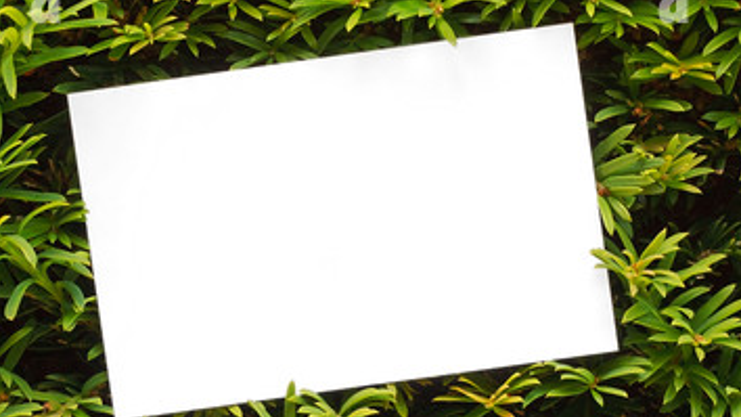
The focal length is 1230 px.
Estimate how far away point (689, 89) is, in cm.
62.3
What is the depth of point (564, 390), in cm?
60.1
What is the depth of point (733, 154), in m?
0.633
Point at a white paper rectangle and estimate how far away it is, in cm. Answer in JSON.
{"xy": [342, 223], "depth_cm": 61.1}
